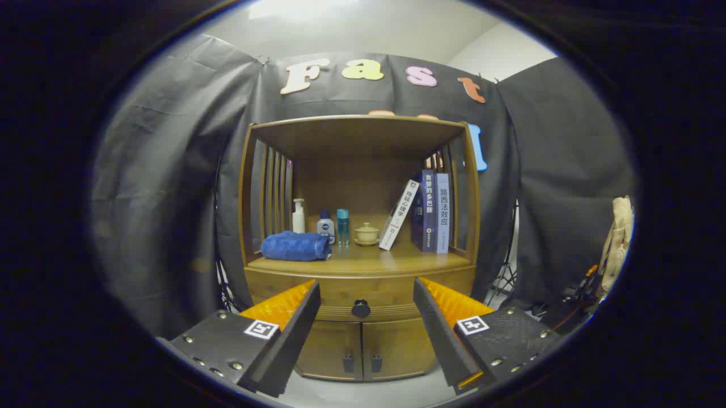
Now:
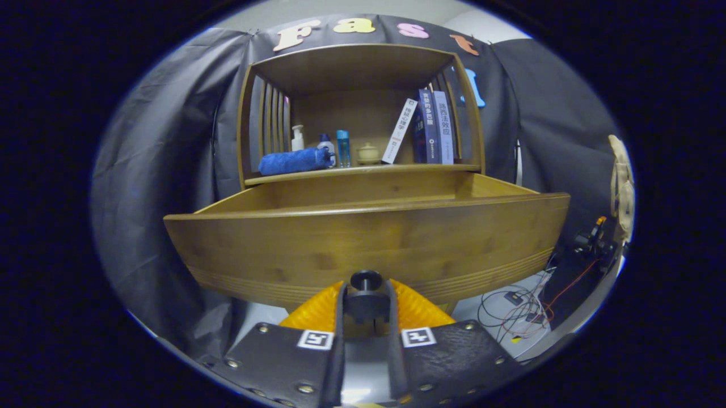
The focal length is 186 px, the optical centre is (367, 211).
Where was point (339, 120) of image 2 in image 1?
[340, 189]
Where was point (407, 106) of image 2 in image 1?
[408, 189]
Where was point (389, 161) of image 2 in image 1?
[386, 248]
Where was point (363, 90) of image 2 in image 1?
[366, 159]
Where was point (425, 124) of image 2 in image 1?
[424, 212]
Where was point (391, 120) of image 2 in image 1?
[392, 194]
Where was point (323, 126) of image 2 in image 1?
[323, 195]
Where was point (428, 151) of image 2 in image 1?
[424, 239]
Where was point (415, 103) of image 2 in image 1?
[417, 185]
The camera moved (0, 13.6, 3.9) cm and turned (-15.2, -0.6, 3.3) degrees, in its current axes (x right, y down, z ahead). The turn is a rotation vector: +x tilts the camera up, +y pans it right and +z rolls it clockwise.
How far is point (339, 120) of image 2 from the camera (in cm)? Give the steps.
Match in image 1: (340, 189)
Lens distortion: too large to triangulate
Depth ≈ 61.1 cm
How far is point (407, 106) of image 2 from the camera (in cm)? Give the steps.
Match in image 1: (408, 189)
Lens distortion: too large to triangulate
Depth ≈ 45.6 cm
